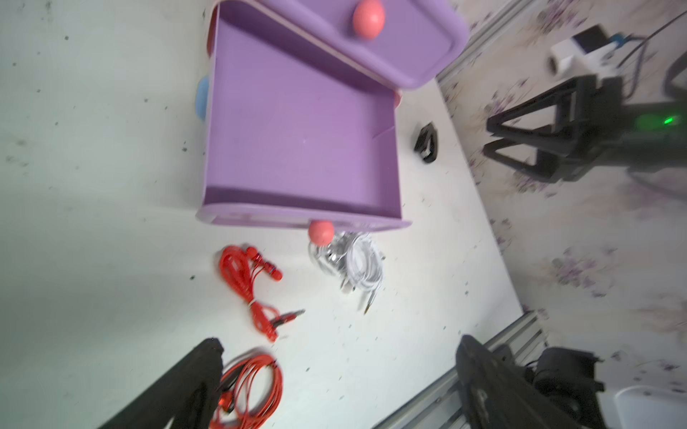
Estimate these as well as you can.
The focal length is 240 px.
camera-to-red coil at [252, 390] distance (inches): 8.8
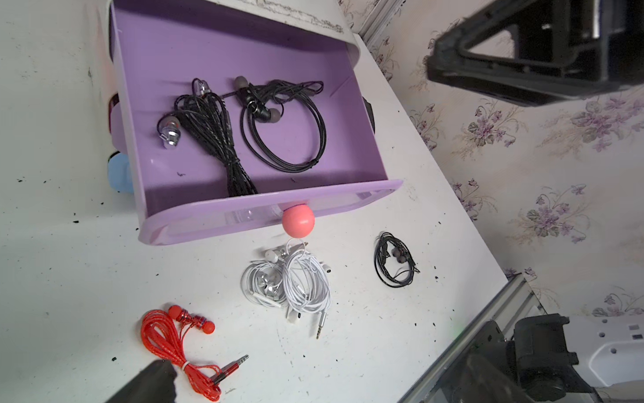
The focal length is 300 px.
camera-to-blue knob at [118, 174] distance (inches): 11.1
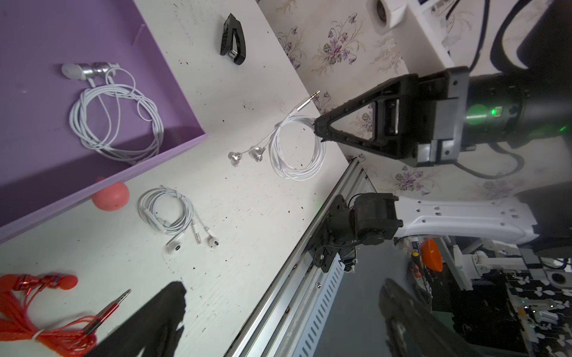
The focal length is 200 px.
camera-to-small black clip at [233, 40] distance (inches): 17.1
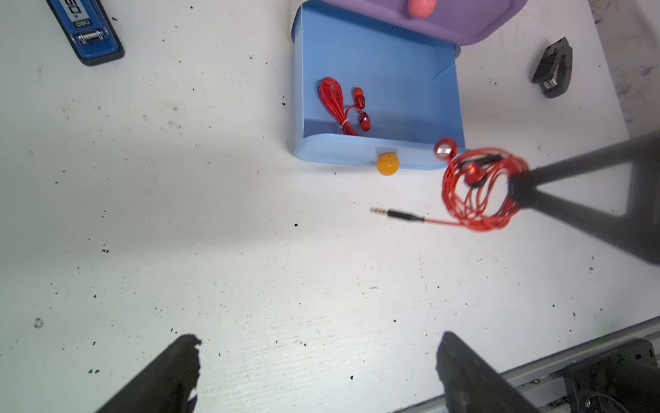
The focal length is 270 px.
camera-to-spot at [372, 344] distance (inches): 11.5
